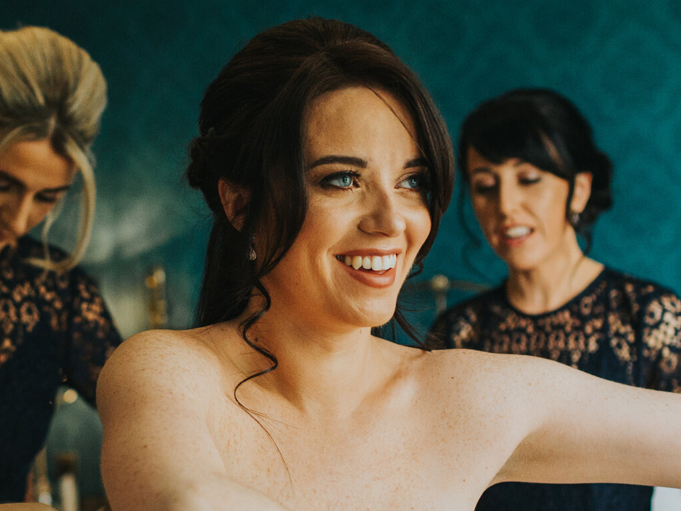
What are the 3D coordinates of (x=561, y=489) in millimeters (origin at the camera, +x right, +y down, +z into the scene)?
(417, 446, 2284)

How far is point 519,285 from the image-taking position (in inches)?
99.6

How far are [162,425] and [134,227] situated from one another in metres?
3.36

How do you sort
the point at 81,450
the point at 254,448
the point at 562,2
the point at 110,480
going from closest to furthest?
the point at 110,480 → the point at 254,448 → the point at 562,2 → the point at 81,450

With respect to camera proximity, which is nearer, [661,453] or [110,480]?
[110,480]

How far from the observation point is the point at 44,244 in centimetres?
219

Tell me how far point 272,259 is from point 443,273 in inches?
105

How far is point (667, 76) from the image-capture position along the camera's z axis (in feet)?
12.2

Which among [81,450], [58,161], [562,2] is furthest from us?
[81,450]

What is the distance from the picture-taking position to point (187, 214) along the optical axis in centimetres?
437

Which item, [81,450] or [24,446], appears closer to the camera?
[24,446]

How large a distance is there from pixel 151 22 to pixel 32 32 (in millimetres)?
2379

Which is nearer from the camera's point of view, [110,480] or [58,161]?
[110,480]

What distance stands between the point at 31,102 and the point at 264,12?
2284 millimetres

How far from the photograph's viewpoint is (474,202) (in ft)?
8.51

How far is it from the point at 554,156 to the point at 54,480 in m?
2.67

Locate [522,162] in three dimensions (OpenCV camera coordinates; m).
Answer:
(0.37, -0.19, 2.52)

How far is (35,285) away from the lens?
7.11 feet

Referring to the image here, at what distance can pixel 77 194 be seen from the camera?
15.1ft

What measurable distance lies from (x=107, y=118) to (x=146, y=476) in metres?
3.56

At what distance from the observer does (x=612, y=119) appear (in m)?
3.79

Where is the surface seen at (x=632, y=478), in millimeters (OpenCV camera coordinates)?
(346, 268, 1450)

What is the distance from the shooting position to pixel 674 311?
2406 mm
